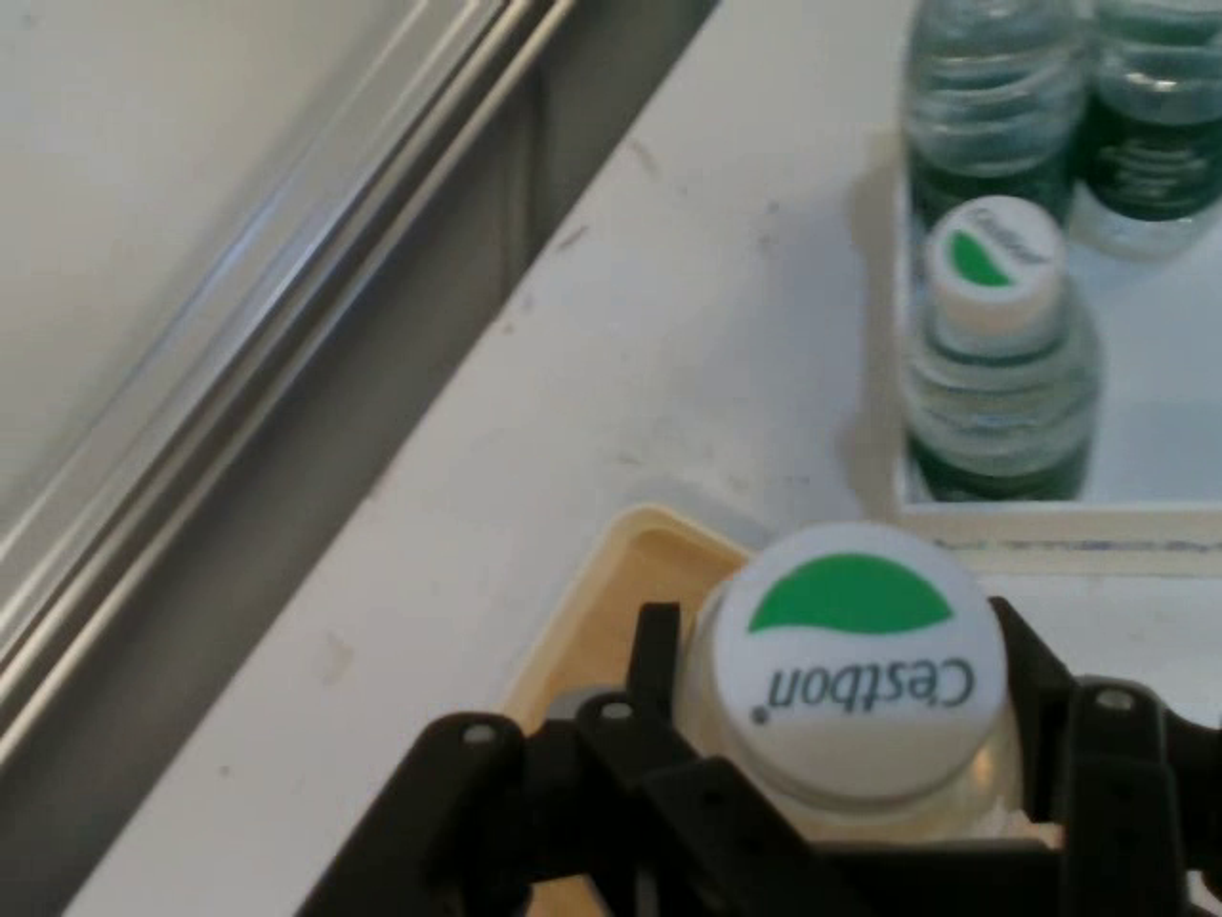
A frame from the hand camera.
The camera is 47.1 cm above the tabletop.
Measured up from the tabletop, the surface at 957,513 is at 7.6 cm.
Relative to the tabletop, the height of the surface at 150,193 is 3.5 cm.
